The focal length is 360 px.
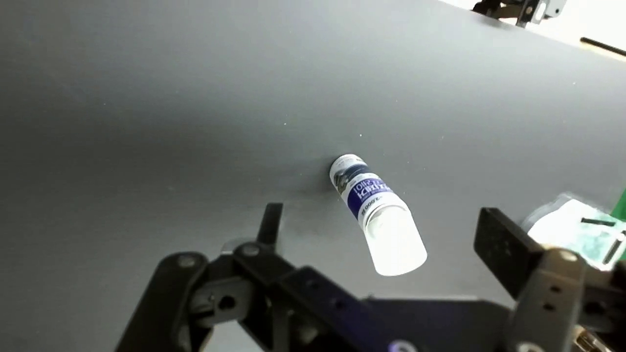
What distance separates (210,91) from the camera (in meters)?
0.488

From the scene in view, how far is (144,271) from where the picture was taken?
1.888 feet

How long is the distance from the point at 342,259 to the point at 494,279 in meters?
0.365

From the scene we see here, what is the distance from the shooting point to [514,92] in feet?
1.964

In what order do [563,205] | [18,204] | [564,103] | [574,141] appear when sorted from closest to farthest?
[18,204] → [564,103] → [574,141] → [563,205]

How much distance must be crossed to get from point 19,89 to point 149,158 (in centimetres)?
16.5

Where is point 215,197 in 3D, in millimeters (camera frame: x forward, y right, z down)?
(553, -153, 31)

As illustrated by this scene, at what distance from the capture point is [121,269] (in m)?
0.565

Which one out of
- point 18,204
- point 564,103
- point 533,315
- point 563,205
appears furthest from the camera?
point 563,205

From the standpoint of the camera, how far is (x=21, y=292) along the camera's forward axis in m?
0.543

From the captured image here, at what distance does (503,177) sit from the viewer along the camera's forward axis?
669mm

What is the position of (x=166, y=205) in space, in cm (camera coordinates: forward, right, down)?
(53.9, -22.3, 4.1)

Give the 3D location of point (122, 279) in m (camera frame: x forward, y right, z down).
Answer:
(0.572, -0.306, 0.163)

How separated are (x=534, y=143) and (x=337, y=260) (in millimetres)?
419

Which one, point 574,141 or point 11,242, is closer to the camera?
point 11,242

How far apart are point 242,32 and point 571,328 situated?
18.62 inches

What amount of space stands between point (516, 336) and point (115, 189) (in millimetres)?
548

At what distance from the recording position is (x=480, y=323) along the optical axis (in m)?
0.087

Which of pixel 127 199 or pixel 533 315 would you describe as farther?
pixel 127 199

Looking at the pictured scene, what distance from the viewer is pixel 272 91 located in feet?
1.662

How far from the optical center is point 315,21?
18.98 inches

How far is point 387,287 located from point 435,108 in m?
0.362

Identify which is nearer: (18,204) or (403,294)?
(18,204)
